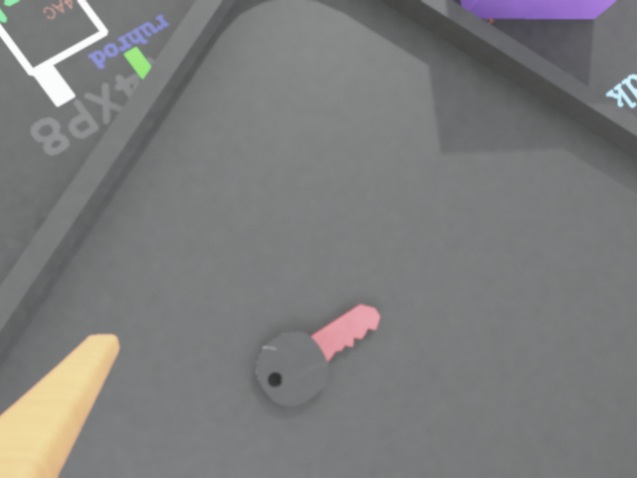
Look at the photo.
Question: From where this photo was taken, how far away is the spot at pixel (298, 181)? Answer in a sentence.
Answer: The distance between the camera and the spot at pixel (298, 181) comes out to 0.166 metres.

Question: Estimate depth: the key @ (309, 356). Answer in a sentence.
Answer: Along the camera's viewing axis, the key @ (309, 356) is 0.155 metres out.

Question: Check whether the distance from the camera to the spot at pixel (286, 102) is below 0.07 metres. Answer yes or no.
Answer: No

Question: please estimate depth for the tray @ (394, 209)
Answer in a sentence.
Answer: The camera is separated from the tray @ (394, 209) by 0.170 metres.

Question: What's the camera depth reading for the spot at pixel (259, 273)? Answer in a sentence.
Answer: The spot at pixel (259, 273) lies at roughly 0.160 metres from the camera.

